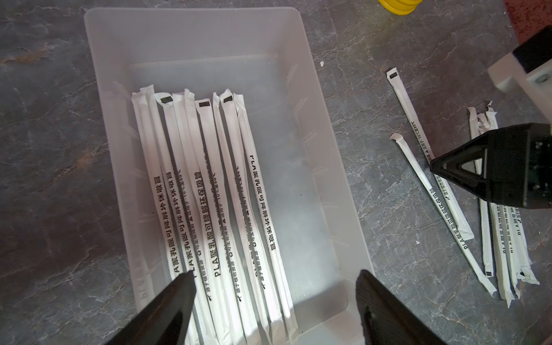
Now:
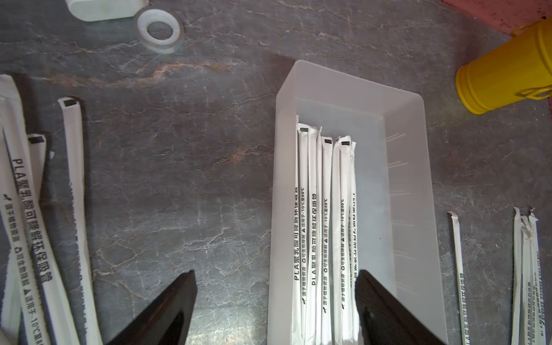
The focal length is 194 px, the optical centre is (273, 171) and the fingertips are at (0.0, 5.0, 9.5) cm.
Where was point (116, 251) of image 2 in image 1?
out of view
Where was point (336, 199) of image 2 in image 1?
[228, 168]
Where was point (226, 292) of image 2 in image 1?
[111, 319]
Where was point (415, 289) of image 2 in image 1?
[345, 239]
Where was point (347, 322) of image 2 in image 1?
[273, 301]
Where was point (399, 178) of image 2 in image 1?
[308, 119]
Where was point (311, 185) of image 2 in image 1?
[190, 163]
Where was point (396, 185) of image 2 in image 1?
[306, 128]
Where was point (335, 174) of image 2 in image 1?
[221, 140]
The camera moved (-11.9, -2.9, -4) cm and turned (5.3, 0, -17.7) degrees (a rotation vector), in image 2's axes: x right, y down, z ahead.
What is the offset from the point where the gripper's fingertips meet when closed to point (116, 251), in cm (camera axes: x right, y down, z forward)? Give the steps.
In image 1: out of view, so can't triangulate
Depth by eye: about 16.8 cm
Right of the camera: about -13.7 cm
Down from the camera: about 6.6 cm
From the fingertips = (right, down, depth) - fingertips = (-13.7, 6.6, 16.8) - (0.0, 5.0, 9.5) = (-13.7, 1.6, 7.3) cm
Would the fingertips close on that exact spot? no
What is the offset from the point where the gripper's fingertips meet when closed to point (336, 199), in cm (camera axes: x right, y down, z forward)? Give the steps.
In image 1: (228, 168)
Lens distortion: small
Without the rotation = (228, 168) rotated by (-5.3, 0, 17.7) degrees = (228, 172)
Parallax in x = 228 - 336 = -108 px
Pixels from centre = 228 - 273 = -45 px
Depth = (focal length * move right - pixels from centre * move ahead) / parallax = (194 * (-11.9) - (-45) * (-4)) / (-108) = (-2308.6 - 180) / (-108) = -2488.6 / (-108) = 23.0 cm
Right of the camera: about 7.5 cm
Down from the camera: about 3.1 cm
From the fingertips = (right, down, depth) - fingertips = (7.5, 3.1, 23.0) - (0.0, 5.0, 9.5) = (7.5, -1.9, 13.5) cm
Would the fingertips close on that exact spot? no
